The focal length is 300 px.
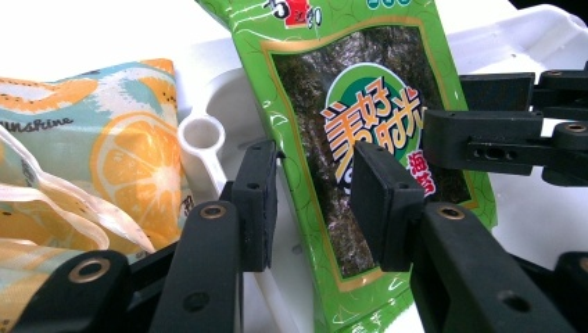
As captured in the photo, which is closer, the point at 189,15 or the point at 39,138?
the point at 39,138

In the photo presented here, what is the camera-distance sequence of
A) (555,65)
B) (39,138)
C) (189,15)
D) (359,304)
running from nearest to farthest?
(39,138) → (359,304) → (189,15) → (555,65)

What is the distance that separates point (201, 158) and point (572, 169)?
0.12 metres

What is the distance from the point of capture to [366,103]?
12.5cm

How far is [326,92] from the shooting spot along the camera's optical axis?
0.379 ft

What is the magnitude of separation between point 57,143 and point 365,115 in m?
0.11

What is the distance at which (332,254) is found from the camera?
11.0 centimetres

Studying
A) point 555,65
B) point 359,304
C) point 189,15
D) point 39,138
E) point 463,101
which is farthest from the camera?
point 555,65

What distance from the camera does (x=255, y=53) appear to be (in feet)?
0.33

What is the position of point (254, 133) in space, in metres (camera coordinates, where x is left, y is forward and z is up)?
(0.020, 0.151, 0.016)

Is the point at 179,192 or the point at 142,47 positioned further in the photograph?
the point at 142,47

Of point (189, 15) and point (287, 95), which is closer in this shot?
point (287, 95)

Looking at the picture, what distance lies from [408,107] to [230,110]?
0.258ft

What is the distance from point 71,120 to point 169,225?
47 millimetres

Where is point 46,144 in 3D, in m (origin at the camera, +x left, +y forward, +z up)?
(0.076, 0.091, 0.007)

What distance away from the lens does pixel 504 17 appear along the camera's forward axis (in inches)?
8.87

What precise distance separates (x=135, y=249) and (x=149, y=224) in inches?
0.66

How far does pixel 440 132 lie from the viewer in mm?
121

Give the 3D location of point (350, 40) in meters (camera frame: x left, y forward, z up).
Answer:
(-0.023, 0.121, 0.051)

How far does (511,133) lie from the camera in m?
0.10

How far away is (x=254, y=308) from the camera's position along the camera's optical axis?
0.377 feet

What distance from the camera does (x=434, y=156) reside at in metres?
0.13

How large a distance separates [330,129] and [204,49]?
10.2cm
